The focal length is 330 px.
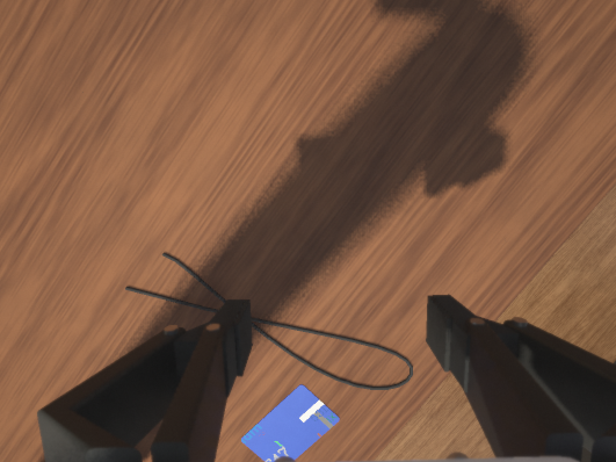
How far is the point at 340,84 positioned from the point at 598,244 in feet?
4.454

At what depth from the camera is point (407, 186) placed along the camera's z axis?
0.283m

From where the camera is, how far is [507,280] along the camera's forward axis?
299mm

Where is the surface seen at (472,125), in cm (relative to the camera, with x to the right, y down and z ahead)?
(13.9, -8.9, 27.1)

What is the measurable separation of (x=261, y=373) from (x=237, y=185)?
0.587 feet

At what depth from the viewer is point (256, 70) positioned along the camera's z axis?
0.265 meters

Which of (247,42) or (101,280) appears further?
(101,280)

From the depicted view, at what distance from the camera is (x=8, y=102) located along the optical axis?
273 millimetres

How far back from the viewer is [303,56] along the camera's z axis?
262mm

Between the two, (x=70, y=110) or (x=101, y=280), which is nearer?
(x=70, y=110)

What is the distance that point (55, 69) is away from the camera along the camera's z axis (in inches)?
10.51

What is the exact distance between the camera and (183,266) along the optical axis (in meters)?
0.298

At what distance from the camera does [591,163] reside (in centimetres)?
27.6

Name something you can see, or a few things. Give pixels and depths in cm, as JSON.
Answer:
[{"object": "card", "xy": [290, 426], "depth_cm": 33.2}]

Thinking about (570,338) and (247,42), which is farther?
(570,338)

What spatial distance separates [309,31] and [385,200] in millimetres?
152

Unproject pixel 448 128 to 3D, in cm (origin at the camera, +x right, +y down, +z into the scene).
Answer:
(11.8, -8.7, 27.2)

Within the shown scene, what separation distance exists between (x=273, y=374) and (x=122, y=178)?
0.224m
